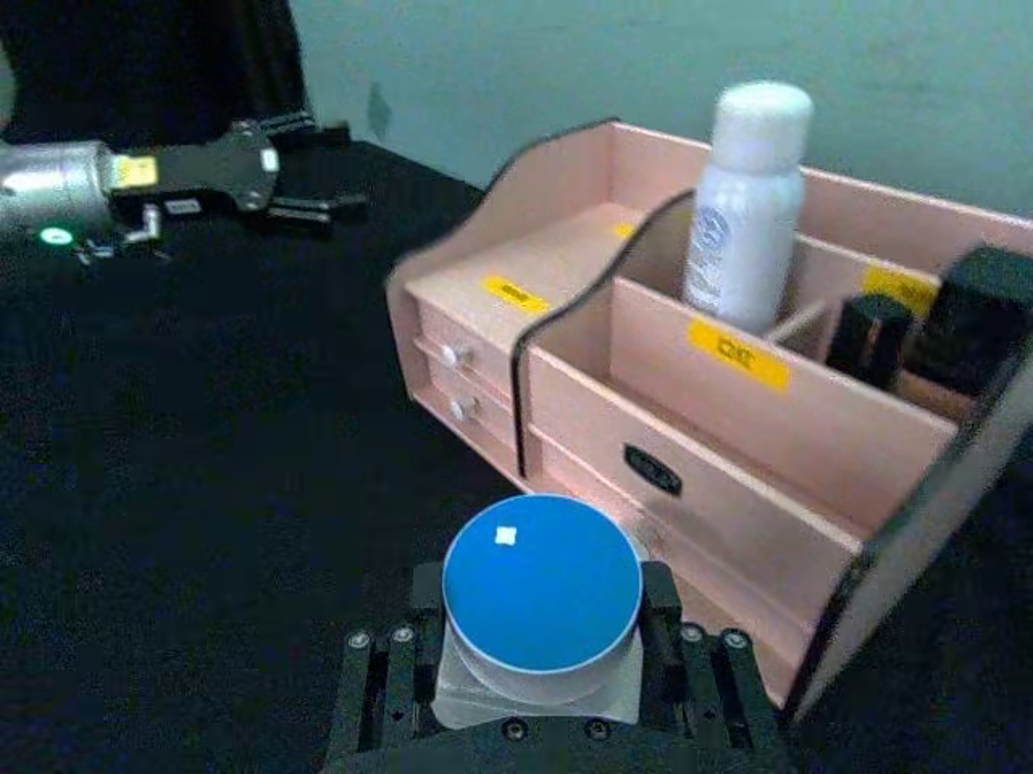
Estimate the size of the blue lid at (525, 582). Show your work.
Real size ≈ 4.6 cm
Edge pixels: (443, 582), (641, 582)
Apparent size = 641 - 443 = 198 px
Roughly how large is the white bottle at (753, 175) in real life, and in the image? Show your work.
Real size ≈ 9.7 cm
Edge pixels: (724, 320), (773, 83)
Apparent size = √((773 - 724)² + (320 - 83)²) = 242 px
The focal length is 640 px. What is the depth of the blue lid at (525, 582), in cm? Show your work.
Distance = focal length · real size / apparent size = 640 · 4.6 / 198 = 14.9 cm
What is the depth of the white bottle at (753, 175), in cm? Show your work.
Distance = focal length · real size / apparent size = 640 · 9.7 / 242 = 25.7 cm
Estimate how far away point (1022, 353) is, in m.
0.21
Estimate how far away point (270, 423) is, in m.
0.41
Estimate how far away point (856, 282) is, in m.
0.28
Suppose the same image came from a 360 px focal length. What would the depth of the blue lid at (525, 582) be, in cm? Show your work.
Distance = focal length · real size / apparent size = 360 · 4.6 / 198 = 8.4 cm
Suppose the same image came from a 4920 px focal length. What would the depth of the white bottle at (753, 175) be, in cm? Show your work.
Distance = focal length · real size / apparent size = 4920 · 9.7 / 242 = 197.2 cm
